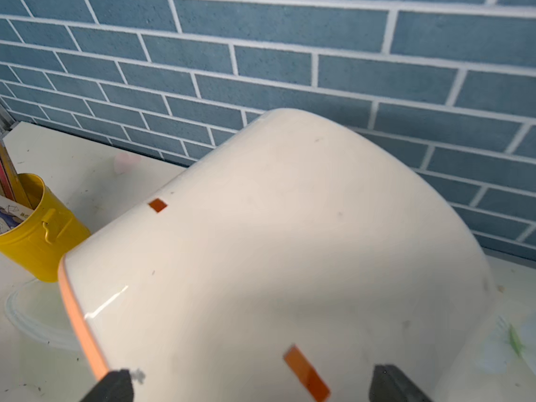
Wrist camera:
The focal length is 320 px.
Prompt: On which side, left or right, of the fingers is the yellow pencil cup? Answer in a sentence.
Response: To line up with the yellow pencil cup, the gripper must shift left.

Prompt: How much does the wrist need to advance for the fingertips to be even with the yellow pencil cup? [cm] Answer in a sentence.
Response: Along the tool axis, the yellow pencil cup sits beyond the tool tip by 27.3 centimeters.

